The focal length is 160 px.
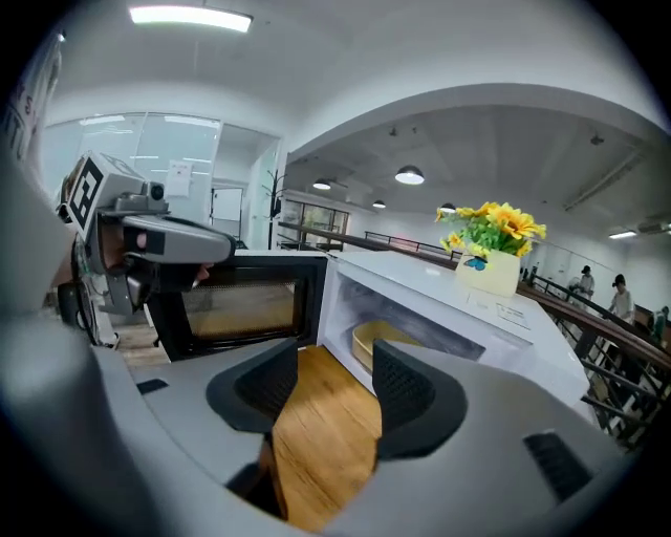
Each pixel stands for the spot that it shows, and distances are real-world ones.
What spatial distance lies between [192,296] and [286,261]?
176mm

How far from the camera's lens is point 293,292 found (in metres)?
0.297

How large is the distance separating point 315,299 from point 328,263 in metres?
0.080

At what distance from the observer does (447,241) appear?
26.6cm

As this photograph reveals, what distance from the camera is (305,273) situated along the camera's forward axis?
0.969ft

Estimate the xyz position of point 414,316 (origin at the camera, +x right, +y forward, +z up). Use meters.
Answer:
(0.229, 0.430, -0.150)

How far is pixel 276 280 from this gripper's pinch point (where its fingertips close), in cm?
19.6

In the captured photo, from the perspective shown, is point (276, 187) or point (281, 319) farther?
point (276, 187)

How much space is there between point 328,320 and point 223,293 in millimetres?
223

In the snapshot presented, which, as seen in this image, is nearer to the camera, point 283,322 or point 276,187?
point 283,322

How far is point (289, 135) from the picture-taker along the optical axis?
6.290 ft

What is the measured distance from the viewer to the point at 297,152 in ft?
6.353

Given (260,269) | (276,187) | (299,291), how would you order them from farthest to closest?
1. (276,187)
2. (299,291)
3. (260,269)

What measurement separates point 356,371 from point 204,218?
2373mm

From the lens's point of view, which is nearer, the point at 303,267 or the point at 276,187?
the point at 303,267

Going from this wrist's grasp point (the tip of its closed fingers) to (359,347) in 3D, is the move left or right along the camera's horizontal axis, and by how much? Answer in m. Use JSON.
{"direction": "right", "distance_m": 0.048}

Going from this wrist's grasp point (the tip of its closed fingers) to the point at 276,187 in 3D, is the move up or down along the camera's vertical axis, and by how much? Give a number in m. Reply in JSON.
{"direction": "up", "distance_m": 1.132}

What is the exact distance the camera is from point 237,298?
250 millimetres

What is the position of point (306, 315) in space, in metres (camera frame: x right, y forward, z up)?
(-0.065, 0.324, -0.105)

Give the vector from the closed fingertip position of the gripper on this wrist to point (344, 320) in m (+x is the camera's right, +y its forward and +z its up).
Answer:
(0.025, 0.272, -0.082)

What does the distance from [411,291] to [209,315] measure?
0.336 metres

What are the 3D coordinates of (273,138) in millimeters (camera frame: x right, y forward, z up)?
(-932, 1849, 1846)

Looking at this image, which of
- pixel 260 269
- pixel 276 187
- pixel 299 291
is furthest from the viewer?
pixel 276 187

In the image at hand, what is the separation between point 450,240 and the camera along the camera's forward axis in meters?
0.249

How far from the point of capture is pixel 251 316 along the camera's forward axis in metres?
0.274

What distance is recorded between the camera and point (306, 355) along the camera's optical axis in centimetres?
33.7

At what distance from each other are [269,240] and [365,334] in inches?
82.62
